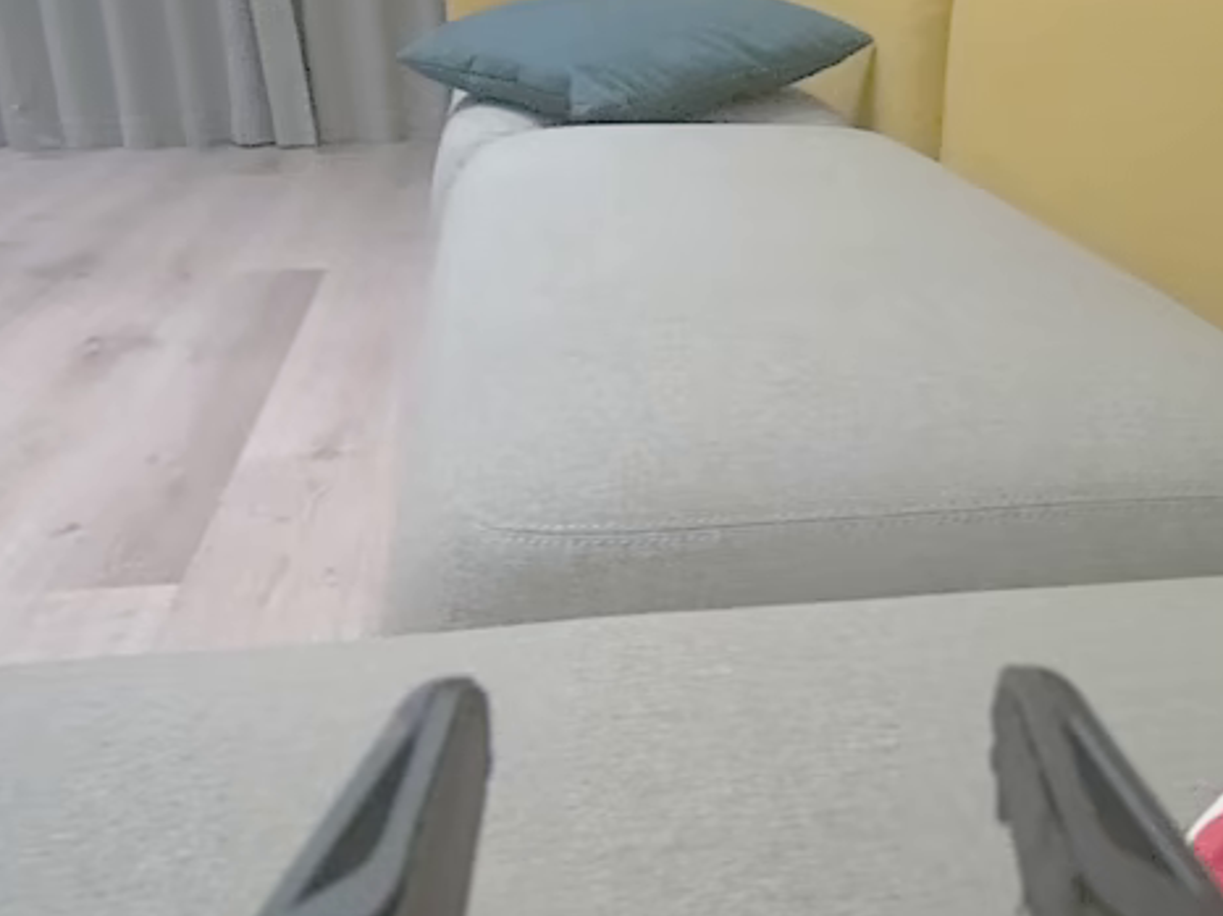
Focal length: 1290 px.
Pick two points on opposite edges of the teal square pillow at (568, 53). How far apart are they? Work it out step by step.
Physical size ~ 64.8 cm
Opposite edges: (405, 62), (869, 37)
Size in the image = sqrt((869 - 405)**2 + (62 - 37)**2) = 465 px
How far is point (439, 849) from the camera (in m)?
0.089
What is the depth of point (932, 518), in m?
0.638
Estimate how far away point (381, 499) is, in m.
1.452
